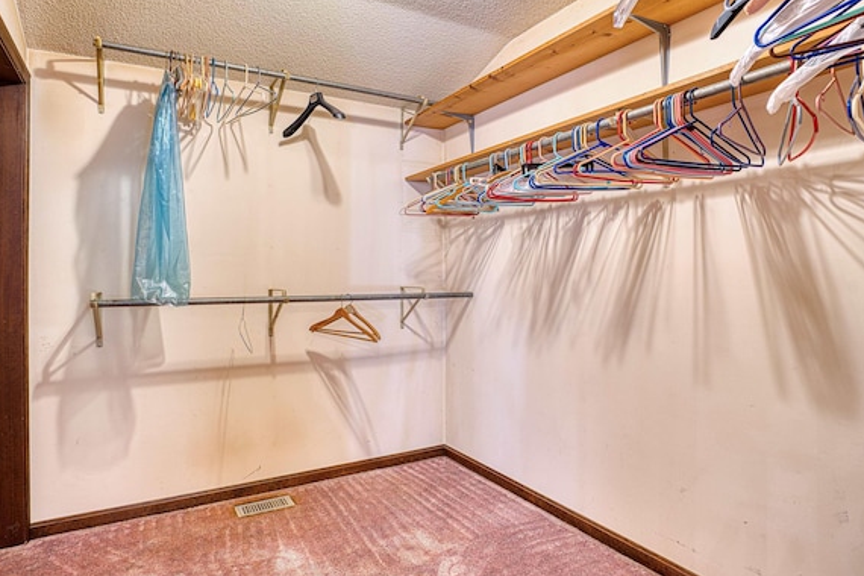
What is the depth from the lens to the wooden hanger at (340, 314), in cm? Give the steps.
Edge pixels: (309, 326), (380, 338)
Real size across the view ≈ 40.6 cm
Apparent size = √((380 − 309)² + (338 − 326)²) = 72 px
Focal length ≈ 490 px
Depth = focal length × real size / apparent size = 490 × 40.6 / 72 = 276.3 cm
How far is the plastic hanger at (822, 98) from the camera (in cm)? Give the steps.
Edge pixels: (833, 68), (851, 135)
Real size across the view ≈ 19.7 cm
Apparent size = √((851 − 833)² + (135 − 68)²) = 69 px
Depth = focal length × real size / apparent size = 490 × 19.7 / 69 = 139.9 cm
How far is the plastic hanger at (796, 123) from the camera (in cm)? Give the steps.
Edge pixels: (798, 93), (780, 165)
Real size across the view ≈ 21.8 cm
Apparent size = √((798 − 780)² + (165 − 93)²) = 74 px
Depth = focal length × real size / apparent size = 490 × 21.8 / 74 = 144.4 cm
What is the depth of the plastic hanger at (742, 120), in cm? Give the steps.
Edge pixels: (730, 90), (763, 166)
Real size across the view ≈ 26.4 cm
Apparent size = √((763 − 730)² + (166 − 90)²) = 83 px
Depth = focal length × real size / apparent size = 490 × 26.4 / 83 = 155.9 cm
